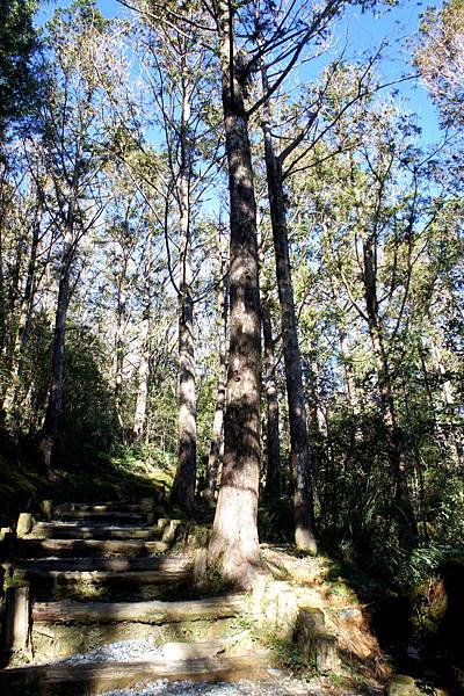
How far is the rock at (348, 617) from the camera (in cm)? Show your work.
Endpoints: (337, 616), (362, 616)
Physical span ~ 25.1 cm
Span in the image = 362 - 337 = 25 px
Focal length ~ 450 px
Distance = focal length * physical span / span in the image = 450 * 25.1 / 25 = 451.8 cm
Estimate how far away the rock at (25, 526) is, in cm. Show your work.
Endpoints: (26, 512), (22, 538)
Physical span ~ 36.4 cm
Span in the image = sqrt((26 - 22)**2 + (538 - 512)**2) = 26 px
Distance = focal length * physical span / span in the image = 450 * 36.4 / 26 = 630.0 cm
